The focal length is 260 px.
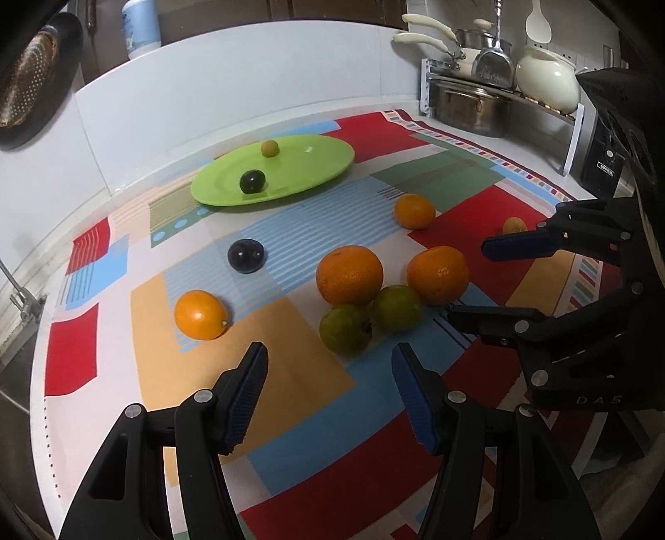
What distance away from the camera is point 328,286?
0.470 feet

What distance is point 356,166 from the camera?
0.310m

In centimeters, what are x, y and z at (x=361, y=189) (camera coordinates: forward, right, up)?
(26.4, 3.5, 10.1)

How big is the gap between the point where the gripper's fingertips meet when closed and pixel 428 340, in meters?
0.061

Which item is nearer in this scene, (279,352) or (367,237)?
(279,352)

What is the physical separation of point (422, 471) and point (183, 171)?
45.9 cm

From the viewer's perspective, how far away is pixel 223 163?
1.087 feet

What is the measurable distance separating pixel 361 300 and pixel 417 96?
65.9 centimetres

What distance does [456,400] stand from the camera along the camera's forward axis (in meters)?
0.069

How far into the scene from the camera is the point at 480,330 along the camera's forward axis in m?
0.106

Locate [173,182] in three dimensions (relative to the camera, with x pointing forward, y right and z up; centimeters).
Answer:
(32.4, -24.6, 15.6)

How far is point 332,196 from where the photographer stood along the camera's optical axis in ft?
0.848

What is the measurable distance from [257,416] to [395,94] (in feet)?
2.196

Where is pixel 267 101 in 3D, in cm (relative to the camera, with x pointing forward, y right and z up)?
(35.9, -10.9, 31.7)

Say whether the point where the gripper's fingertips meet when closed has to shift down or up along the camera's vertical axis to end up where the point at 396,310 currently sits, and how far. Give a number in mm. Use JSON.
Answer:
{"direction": "up", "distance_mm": 20}

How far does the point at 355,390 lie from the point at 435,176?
0.898 feet

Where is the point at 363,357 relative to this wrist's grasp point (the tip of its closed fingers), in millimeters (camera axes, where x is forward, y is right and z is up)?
(9, 20, -8)

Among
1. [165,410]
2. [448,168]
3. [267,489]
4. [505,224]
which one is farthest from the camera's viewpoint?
[448,168]

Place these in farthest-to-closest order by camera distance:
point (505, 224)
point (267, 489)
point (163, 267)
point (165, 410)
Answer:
point (163, 267)
point (505, 224)
point (267, 489)
point (165, 410)

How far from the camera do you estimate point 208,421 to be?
6.4 centimetres

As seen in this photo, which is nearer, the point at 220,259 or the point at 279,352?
the point at 279,352

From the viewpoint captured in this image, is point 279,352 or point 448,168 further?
point 448,168

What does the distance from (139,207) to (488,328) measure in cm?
43.8

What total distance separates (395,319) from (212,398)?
99mm

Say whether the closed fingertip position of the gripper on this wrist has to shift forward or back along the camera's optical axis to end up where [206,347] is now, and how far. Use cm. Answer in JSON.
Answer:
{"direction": "forward", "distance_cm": 2.0}

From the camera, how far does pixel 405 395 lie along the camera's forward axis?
0.093m

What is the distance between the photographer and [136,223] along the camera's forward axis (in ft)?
0.918
